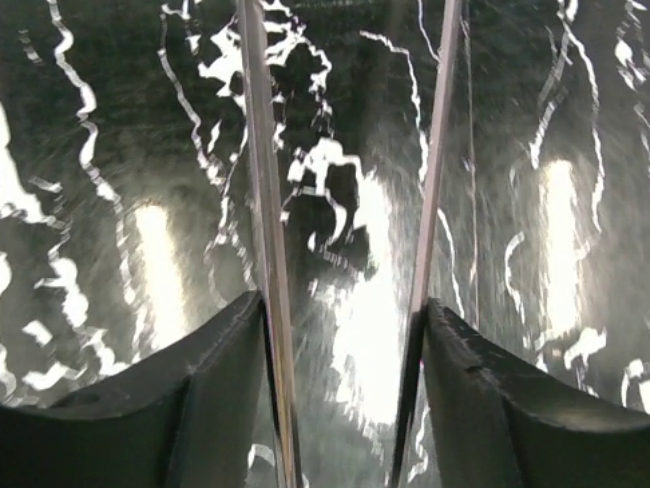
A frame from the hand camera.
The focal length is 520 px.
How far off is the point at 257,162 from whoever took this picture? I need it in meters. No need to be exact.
0.22 meters, roughly.

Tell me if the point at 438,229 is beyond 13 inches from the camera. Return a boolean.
False

